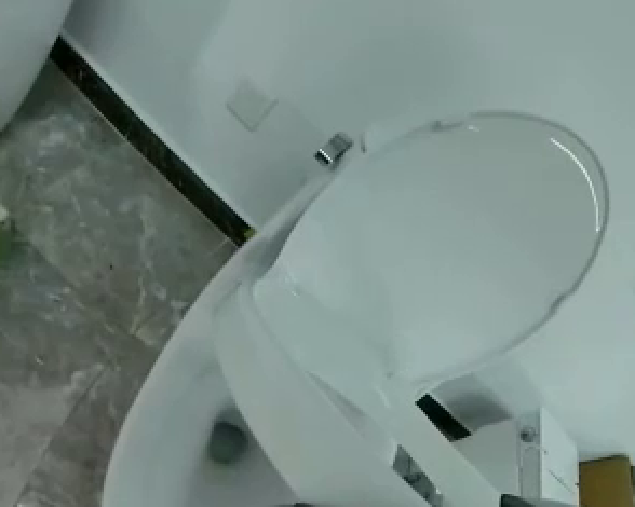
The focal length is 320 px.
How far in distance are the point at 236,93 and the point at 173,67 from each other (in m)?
0.187

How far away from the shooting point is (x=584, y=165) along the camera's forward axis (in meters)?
0.300

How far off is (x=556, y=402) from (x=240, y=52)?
1.306 metres

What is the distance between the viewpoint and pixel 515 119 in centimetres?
30.9

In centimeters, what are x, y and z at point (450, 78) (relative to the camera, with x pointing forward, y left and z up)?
(55.4, -22.0, 33.0)

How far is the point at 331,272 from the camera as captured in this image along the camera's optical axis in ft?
1.452

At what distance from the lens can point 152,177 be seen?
3.067ft

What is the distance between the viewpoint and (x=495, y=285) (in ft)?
1.287

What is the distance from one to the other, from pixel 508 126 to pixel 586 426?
3.768 ft

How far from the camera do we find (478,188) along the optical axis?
352 mm

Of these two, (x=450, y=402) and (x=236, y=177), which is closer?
(x=236, y=177)

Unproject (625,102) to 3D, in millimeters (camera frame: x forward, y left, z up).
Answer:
(417, -508, 312)

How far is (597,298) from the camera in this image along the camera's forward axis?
599 millimetres

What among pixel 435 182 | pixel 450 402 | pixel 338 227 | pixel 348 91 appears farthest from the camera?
pixel 450 402

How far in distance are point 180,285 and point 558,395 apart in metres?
1.161

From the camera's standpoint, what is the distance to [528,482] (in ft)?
1.777

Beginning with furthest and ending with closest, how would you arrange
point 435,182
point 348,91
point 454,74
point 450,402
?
point 450,402, point 348,91, point 454,74, point 435,182

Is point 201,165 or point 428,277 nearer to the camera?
point 428,277

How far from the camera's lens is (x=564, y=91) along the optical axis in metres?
0.467

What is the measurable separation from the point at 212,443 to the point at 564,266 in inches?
25.01

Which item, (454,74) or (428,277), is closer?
(428,277)

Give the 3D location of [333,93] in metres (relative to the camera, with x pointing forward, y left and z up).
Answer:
(0.663, -0.022, 0.322)

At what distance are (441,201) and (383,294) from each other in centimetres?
15.0
